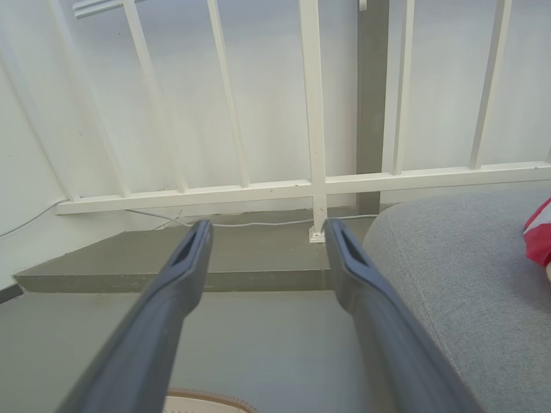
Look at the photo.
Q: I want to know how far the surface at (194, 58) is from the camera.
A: 34 inches
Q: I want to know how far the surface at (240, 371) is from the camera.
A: 23 inches
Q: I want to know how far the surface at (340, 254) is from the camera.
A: 4 inches
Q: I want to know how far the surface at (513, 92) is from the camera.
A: 31 inches
